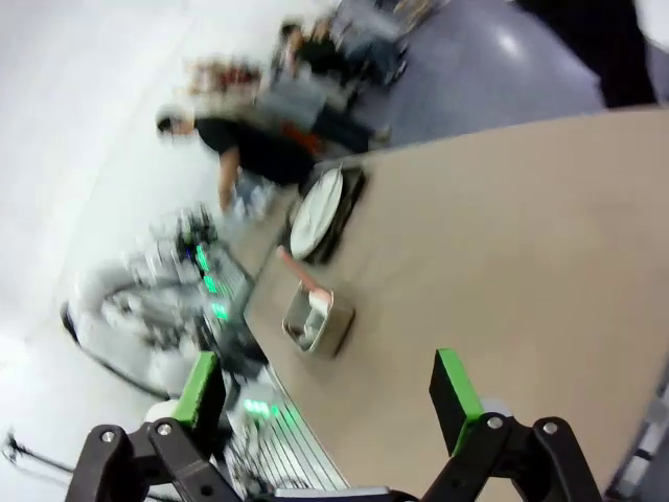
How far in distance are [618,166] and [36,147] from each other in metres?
5.031

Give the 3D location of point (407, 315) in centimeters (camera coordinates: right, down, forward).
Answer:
(10.8, 8.6, 56.6)

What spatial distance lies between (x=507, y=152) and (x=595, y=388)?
359mm

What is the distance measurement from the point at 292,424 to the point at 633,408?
89.7 centimetres

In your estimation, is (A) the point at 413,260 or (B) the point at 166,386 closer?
(A) the point at 413,260

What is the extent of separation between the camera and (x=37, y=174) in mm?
3404

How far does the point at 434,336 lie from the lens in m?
0.496

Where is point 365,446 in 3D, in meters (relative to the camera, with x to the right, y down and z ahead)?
(0.043, 0.274, 0.510)

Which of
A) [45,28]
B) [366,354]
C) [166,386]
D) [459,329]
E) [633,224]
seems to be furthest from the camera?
[45,28]

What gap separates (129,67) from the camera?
12.007ft

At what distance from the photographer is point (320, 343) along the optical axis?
2.136ft

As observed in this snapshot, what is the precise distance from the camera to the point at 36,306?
11.768 ft

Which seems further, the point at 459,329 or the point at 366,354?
the point at 366,354

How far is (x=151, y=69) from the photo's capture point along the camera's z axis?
377.9cm

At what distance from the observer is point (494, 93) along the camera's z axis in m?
1.965

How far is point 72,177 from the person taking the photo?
11.847 feet

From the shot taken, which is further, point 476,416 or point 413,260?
point 413,260

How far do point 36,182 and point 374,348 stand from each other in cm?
468.0

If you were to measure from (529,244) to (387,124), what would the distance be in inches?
114.13

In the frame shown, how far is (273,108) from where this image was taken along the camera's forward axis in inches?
107.89

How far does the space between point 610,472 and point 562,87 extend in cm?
186.7

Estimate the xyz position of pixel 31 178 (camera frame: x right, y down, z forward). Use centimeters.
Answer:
(-358.1, -94.4, 338.3)

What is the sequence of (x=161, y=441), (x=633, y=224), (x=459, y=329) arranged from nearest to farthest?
1. (x=161, y=441)
2. (x=633, y=224)
3. (x=459, y=329)
